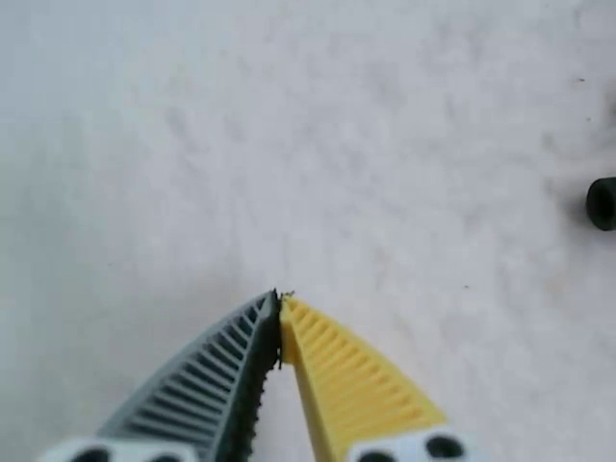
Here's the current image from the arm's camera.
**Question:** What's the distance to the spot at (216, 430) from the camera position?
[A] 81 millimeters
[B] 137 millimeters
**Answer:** A

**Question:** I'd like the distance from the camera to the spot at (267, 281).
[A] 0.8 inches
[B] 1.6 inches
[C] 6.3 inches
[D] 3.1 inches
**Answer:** C

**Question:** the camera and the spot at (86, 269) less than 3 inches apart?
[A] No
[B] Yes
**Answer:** A

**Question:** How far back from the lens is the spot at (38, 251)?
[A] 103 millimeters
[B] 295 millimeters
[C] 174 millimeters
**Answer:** C

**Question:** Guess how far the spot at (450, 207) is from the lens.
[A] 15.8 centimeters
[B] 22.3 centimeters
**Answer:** A

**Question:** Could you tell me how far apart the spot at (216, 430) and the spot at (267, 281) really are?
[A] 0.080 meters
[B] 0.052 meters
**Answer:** A

